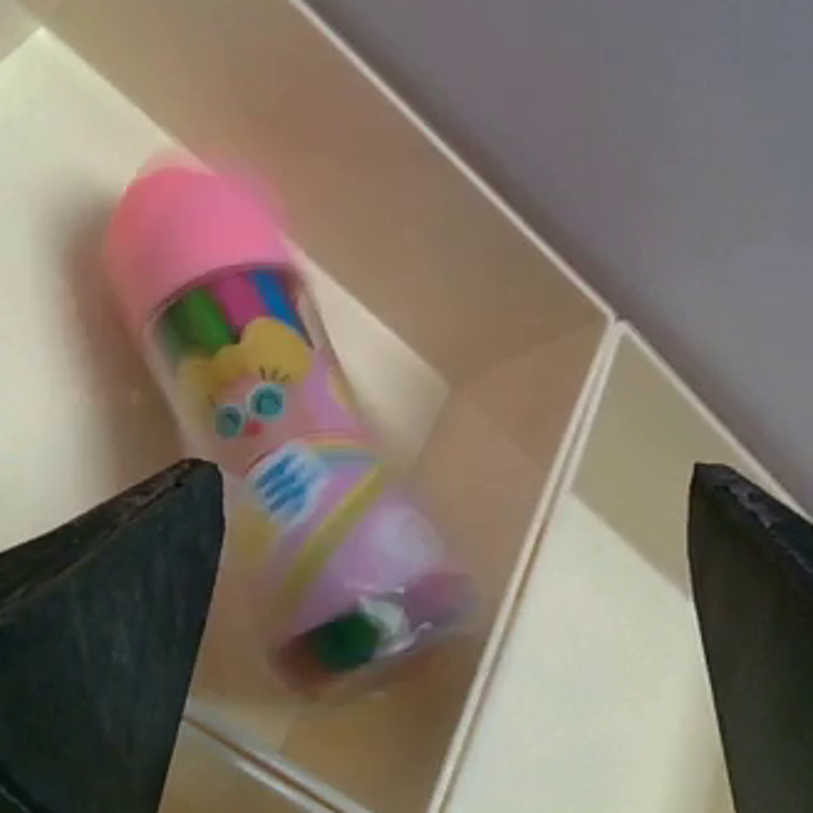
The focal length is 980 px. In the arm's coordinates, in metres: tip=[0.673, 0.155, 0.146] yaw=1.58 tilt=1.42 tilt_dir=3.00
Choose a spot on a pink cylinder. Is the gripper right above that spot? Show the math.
Pink cylinder: at (268, 442)
Going straight down, the gripper lands at: (119, 613)
Offset right in the image ≈ 0.004 m
Offset up in the image ≈ 0.028 m
Image right, in the arm's axes = (cos(yaw), sin(yaw)) = (cos(1.58), sin(1.58)) = (-0.009, 1.000)
Image up, in the arm's axes = (-sin(yaw), cos(yaw)) = (-1.000, -0.009)
Move = offset right × image right + offset up × image up = 0.004 × (-0.009, 1.000) + 0.028 × (-1.000, -0.009) = (-0.028, 0.004) m
Goal = tip + move = (0.673, 0.155) + (-0.028, 0.004) = (0.645, 0.159) m
Distance to move = √((-0.028)² + 0.004²) = 0.028 m
Lined up (within 0.02 m)? 0.028 ≥ 0.02, so no
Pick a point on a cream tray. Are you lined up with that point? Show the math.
Cream tray: at (529, 301)
Going straight down, the gripper lands at: (119, 613)
Offset right in the image ≈ 0.080 m
Offset up in the image ≈ 0.092 m
Image right, in the arm's axes = (cos(yaw), sin(yaw)) = (cos(1.58), sin(1.58)) = (-0.009, 1.000)
Image up, in the arm's axes = (-sin(yaw), cos(yaw)) = (-1.000, -0.009)
Move = offset right × image right + offset up × image up = 0.080 × (-0.009, 1.000) + 0.092 × (-1.000, -0.009) = (-0.093, 0.079) m
Goal = tip + move = (0.673, 0.155) + (-0.093, 0.079) = (0.580, 0.234) m
Distance to move = √((-0.093)² + 0.079²) = 0.122 m
Lined up (within 0.02 m)? 0.122 ≥ 0.02, so no
